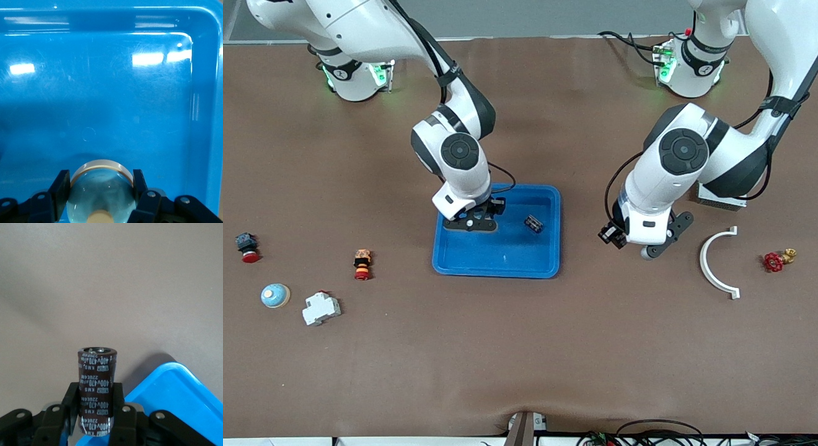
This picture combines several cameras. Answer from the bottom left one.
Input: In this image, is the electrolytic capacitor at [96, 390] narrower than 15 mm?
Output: No
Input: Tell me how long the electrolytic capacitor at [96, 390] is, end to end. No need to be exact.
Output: 66 mm, roughly.
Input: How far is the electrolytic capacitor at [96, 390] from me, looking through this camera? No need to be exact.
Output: The camera is 143 mm from the electrolytic capacitor at [96, 390].
